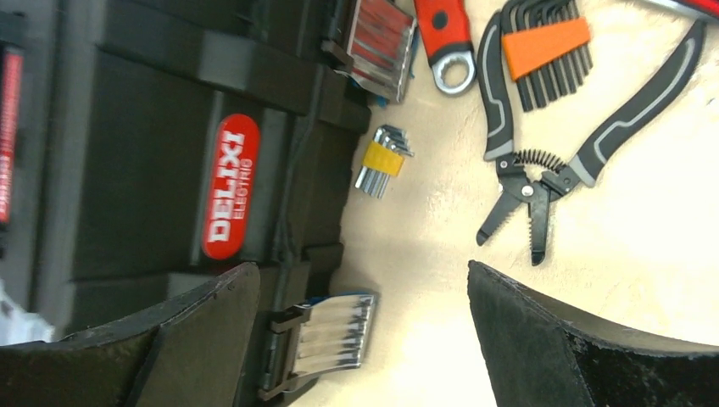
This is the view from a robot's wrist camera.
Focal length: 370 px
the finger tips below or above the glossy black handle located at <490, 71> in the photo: below
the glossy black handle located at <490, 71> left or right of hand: right
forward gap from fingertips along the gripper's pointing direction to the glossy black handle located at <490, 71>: 16.1 cm
